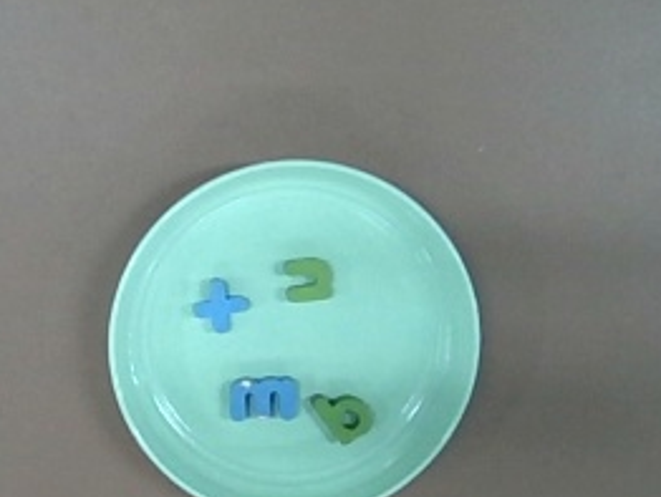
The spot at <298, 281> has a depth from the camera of 0.55 meters.
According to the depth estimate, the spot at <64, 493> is 0.55 meters from the camera.
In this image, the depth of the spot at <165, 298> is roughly 0.54 meters.
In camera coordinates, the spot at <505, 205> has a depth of 0.57 meters.
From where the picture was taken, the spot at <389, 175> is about 0.55 meters away.
